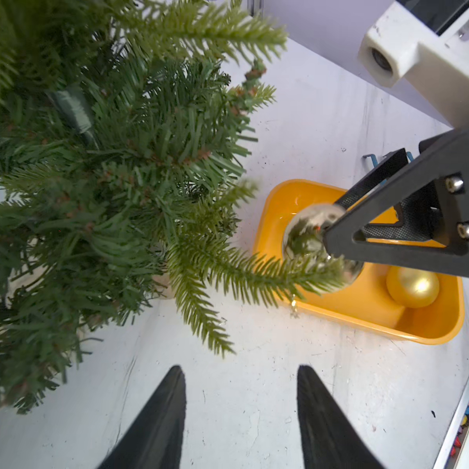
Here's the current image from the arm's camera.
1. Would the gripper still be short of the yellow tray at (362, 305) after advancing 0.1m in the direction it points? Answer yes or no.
yes
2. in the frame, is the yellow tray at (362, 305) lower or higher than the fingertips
Higher.
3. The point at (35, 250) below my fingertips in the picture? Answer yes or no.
No.
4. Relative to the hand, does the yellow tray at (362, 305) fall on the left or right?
Right.
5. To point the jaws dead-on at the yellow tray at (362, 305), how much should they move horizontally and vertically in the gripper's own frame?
Right 0.158m, down 0.158m.
